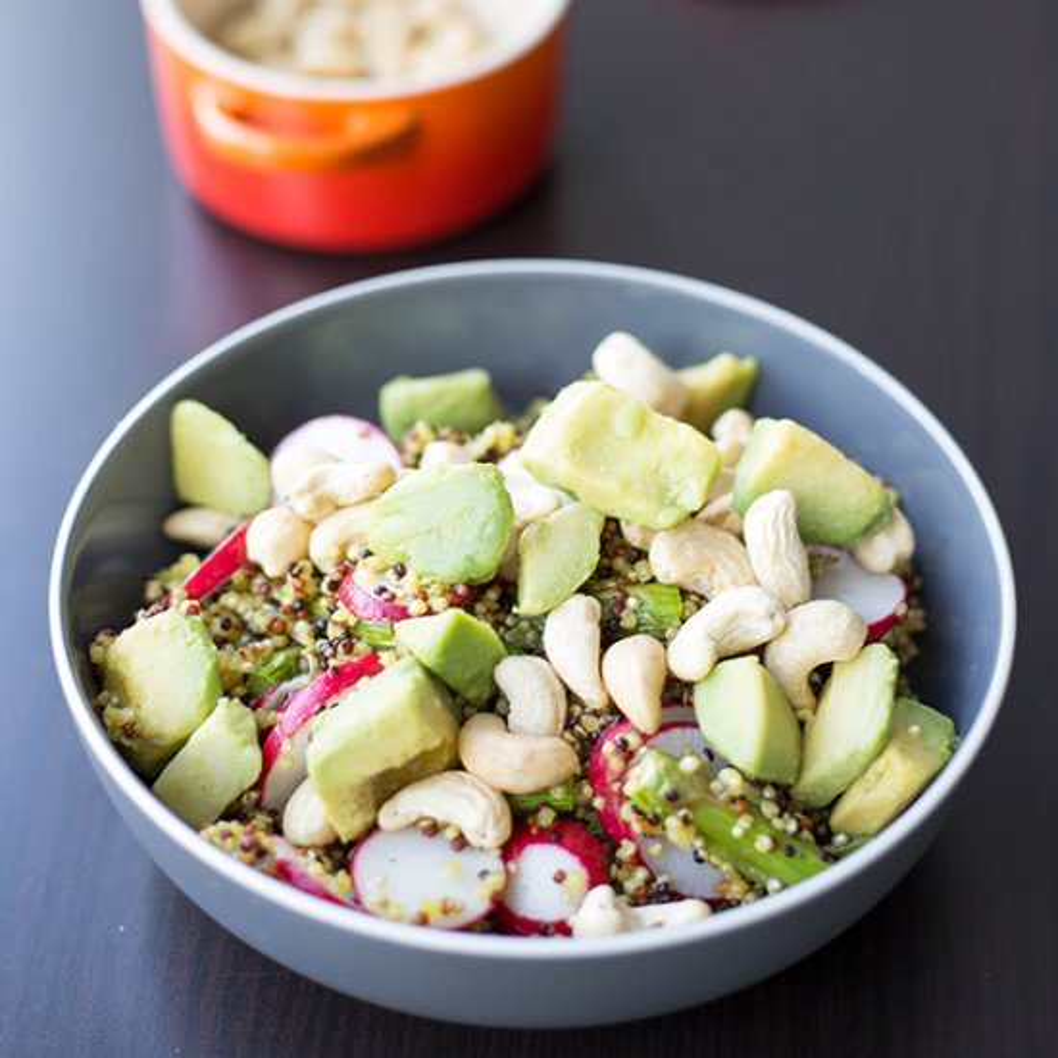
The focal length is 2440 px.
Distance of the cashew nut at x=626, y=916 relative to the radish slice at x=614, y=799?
0.02 meters

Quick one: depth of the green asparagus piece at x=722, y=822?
0.43 meters

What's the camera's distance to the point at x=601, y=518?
0.46 meters

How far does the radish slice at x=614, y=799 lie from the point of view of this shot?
0.43 meters

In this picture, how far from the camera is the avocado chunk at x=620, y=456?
0.46 meters

